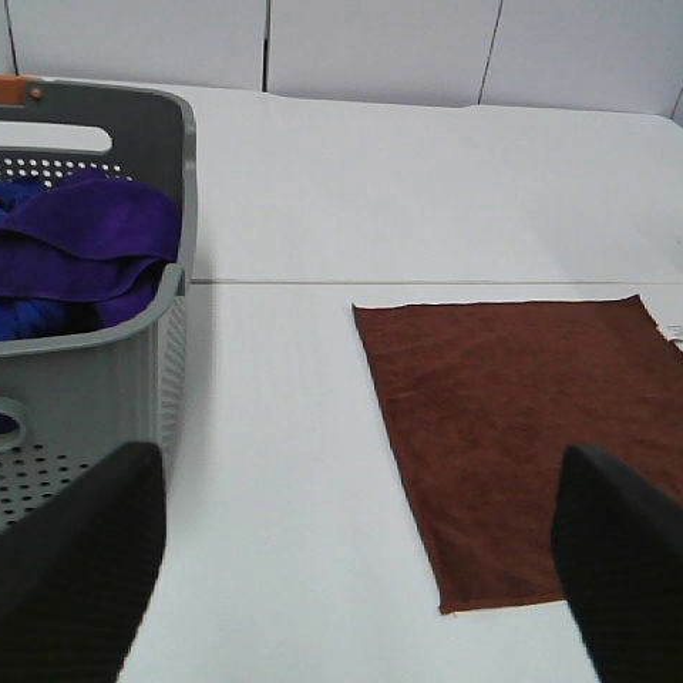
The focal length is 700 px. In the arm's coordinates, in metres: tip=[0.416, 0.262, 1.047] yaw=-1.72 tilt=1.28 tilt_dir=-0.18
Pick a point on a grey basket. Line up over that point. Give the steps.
Grey basket: at (90, 392)
Where the gripper would land: below the picture
Gap right in the picture ≈ -0.116 m
Gap up in the picture ≈ 0.182 m
Picture right, in the arm's axes = (cos(yaw), sin(yaw)) = (cos(-1.72), sin(-1.72)) = (-0.149, -0.989)
Picture up, in the arm's axes = (-sin(yaw), cos(yaw)) = (0.989, -0.149)
Move = gap right × picture right + gap up × picture up = -0.116 × (-0.149, -0.989) + 0.182 × (0.989, -0.149) = (0.197, 0.088) m
New position = tip + move = (0.416, 0.262) + (0.197, 0.088) = (0.613, 0.350) m
Length of the move = √(0.197² + 0.088²) = 0.216 m
Already lined up (within 0.02 m)? 0.216 ≥ 0.02, so no
